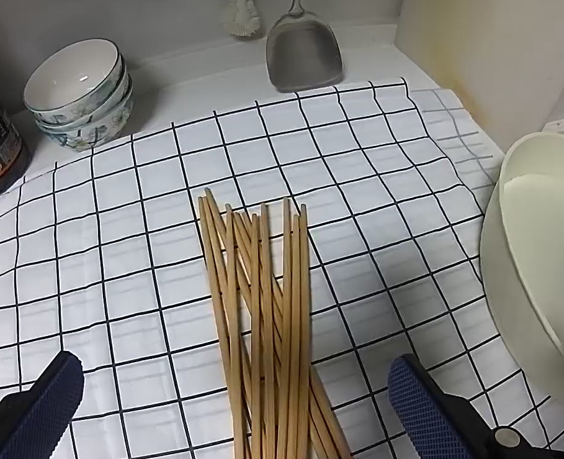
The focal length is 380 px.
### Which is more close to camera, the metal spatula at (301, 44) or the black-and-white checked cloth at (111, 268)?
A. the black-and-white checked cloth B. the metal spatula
A. the black-and-white checked cloth

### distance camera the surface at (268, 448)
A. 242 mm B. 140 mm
A. 242 mm

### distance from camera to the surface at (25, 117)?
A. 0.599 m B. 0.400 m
B. 0.400 m

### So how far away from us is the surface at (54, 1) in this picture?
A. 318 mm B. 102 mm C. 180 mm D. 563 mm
A. 318 mm

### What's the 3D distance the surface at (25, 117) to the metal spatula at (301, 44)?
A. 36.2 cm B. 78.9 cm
A. 36.2 cm

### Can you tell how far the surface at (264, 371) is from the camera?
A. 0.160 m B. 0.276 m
B. 0.276 m

